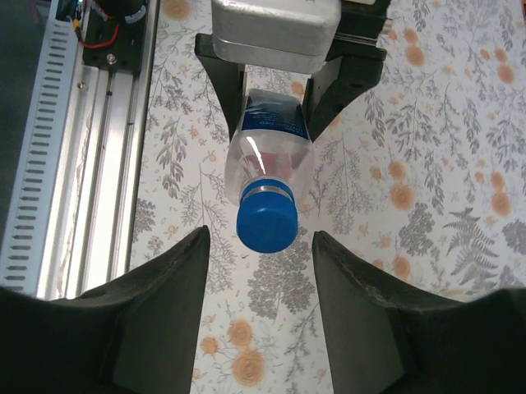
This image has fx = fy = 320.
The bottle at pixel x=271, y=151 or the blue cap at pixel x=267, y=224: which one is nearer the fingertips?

The blue cap.

